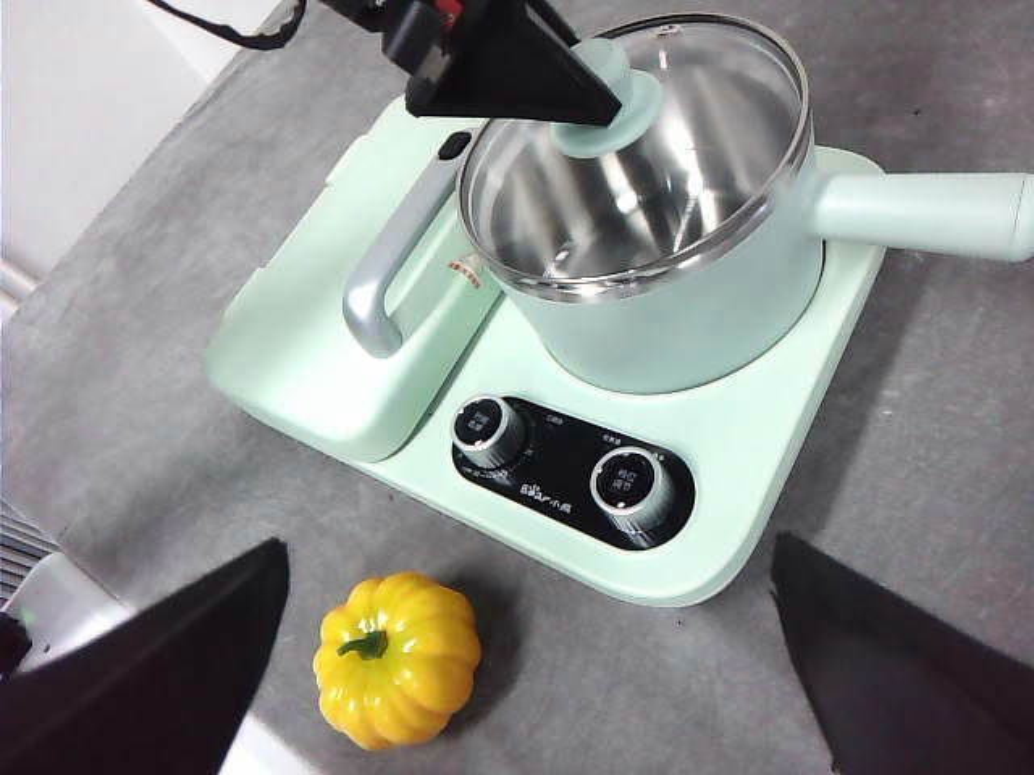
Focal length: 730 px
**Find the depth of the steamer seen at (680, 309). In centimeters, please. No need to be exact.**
30 cm

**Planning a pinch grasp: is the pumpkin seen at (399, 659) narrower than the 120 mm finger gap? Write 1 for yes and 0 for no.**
1

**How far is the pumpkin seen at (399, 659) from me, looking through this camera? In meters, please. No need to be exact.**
0.34 m

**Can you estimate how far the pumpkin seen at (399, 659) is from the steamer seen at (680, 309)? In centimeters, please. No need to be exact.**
21 cm

